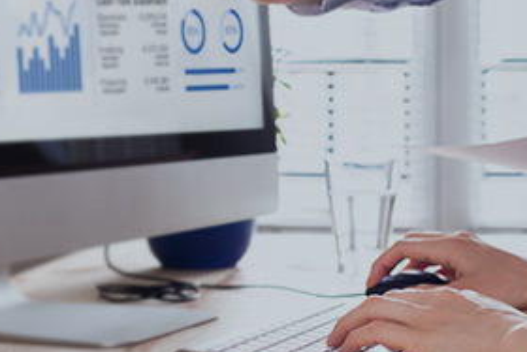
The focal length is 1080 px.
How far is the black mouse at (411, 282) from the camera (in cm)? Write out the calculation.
Edges: (365, 291), (446, 278)
True span ≈ 9.1 cm
Span in the image = √((446 - 365)² + (291 - 278)²) = 82 px
Distance = focal length × true span / span in the image = 1080 × 9.1 / 82 = 119.9 cm
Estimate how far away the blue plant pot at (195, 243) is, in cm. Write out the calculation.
Edges: (148, 245), (255, 225)
True span ≈ 15.9 cm
Span in the image = √((255 - 148)² + (245 - 225)²) = 109 px
Distance = focal length × true span / span in the image = 1080 × 15.9 / 109 = 157.5 cm
